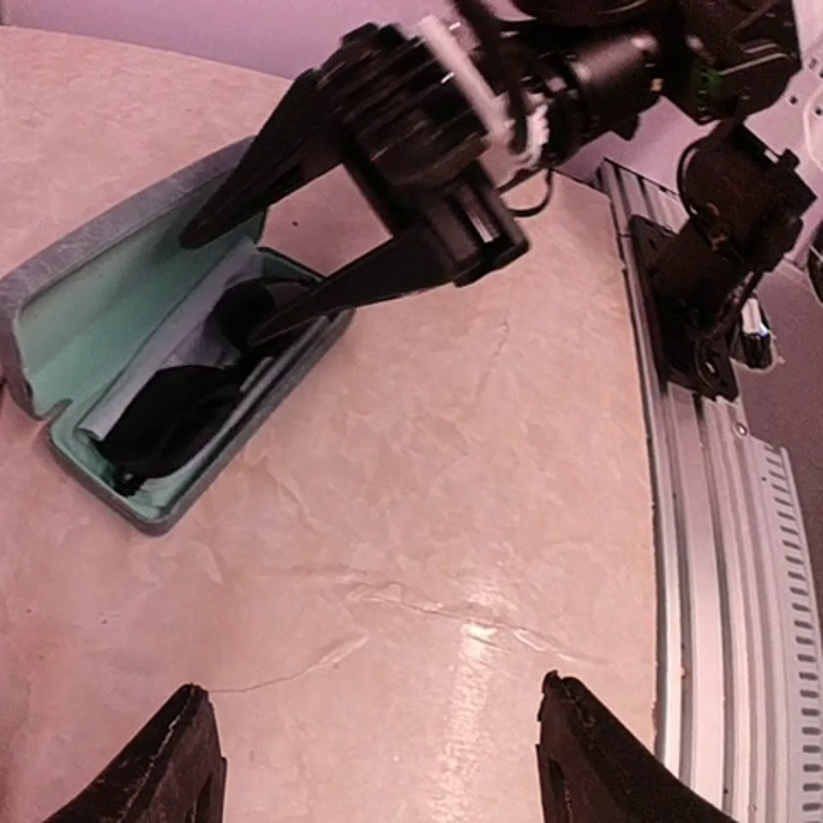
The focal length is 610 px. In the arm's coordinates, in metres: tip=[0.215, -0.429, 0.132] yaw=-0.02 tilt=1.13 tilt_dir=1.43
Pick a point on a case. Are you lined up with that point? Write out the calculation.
Case: at (114, 295)
Going straight down, the gripper lands at: (293, 765)
Gap right in the picture ≈ -0.090 m
Gap up in the picture ≈ 0.162 m
Picture right, in the arm's axes = (cos(yaw), sin(yaw)) = (cos(-0.02), sin(-0.02)) = (1.000, -0.020)
Picture up, in the arm's axes = (-sin(yaw), cos(yaw)) = (0.020, 1.000)
Move = gap right × picture right + gap up × picture up = -0.090 × (1.000, -0.020) + 0.162 × (0.020, 1.000) = (-0.087, 0.164) m
Target = tip + move = (0.215, -0.429) + (-0.087, 0.164) = (0.128, -0.265) m
Length of the move = √((-0.087)² + 0.164²) = 0.186 m
Lined up (within 0.02 m)? 0.186 ≥ 0.02, so no
